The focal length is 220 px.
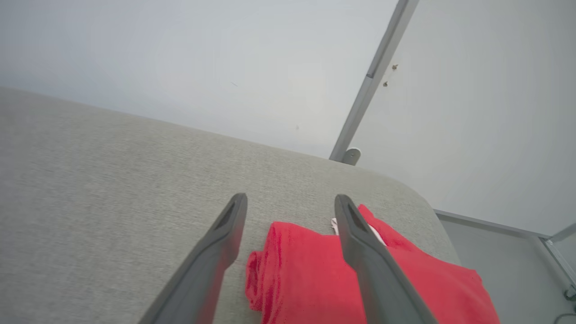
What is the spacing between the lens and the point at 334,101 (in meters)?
0.484

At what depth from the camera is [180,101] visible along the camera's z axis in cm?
47.7

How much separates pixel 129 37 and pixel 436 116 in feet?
2.338

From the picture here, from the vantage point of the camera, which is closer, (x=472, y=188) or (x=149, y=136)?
(x=149, y=136)

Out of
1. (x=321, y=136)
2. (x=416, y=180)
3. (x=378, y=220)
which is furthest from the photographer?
(x=416, y=180)

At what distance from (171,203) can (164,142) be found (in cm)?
11.6

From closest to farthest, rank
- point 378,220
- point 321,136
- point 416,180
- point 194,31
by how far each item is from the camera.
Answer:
point 378,220, point 194,31, point 321,136, point 416,180

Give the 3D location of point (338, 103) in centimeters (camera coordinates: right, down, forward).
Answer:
(11.4, -13.1, 48.6)

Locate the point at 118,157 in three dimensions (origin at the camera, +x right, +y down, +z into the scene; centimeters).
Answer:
(-20.5, -0.7, 26.9)

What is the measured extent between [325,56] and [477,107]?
0.441 m

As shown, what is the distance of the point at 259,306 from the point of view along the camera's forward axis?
0.595 feet

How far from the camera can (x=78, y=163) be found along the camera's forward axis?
0.246 m

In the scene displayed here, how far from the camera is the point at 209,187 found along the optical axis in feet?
0.872

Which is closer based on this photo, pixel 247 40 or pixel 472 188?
pixel 247 40

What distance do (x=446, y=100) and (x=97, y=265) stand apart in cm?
71.1

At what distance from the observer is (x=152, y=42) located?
407mm

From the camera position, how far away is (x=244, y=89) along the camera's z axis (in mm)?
464

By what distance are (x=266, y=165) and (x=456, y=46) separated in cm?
50.5

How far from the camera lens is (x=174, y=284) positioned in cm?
6.2

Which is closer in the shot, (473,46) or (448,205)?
(473,46)

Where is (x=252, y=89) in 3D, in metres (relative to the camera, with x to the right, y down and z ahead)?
(-0.070, -0.154, 0.464)

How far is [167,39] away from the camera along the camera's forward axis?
1.329ft

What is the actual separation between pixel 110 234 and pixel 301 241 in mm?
171
